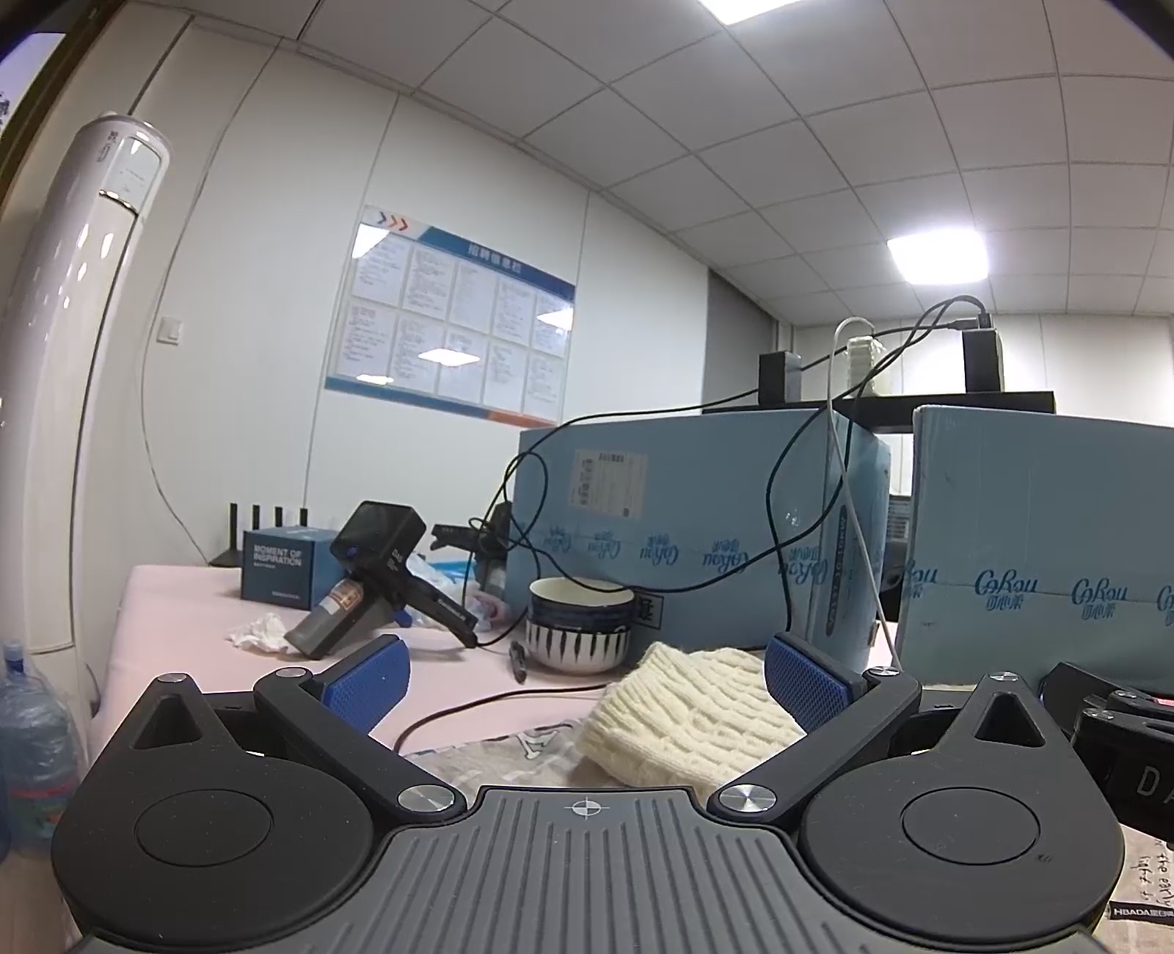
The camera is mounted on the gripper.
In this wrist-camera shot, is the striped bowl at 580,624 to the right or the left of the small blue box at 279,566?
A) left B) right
B)
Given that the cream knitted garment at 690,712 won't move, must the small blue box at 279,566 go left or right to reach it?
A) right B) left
A)
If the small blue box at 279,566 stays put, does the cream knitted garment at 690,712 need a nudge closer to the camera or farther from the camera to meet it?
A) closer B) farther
B)
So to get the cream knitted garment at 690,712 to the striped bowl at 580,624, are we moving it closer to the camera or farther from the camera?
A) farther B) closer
A)
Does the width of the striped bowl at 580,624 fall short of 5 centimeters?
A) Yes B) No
B)
